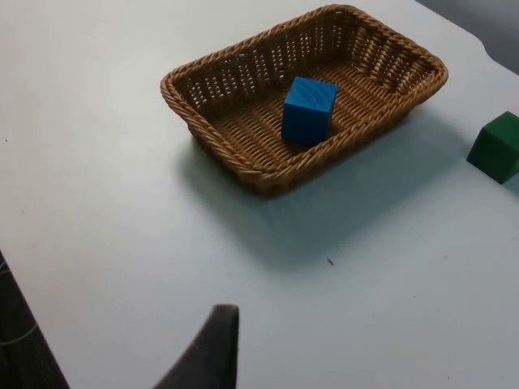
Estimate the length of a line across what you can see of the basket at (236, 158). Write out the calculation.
True span: about 18.5 cm
Edges: (271, 28), (349, 153)
Span in pixels = sqrt((349 - 271)^2 + (153 - 28)^2) = 147 px
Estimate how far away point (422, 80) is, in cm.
59.6
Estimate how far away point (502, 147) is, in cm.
53.3
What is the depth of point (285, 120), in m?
0.543
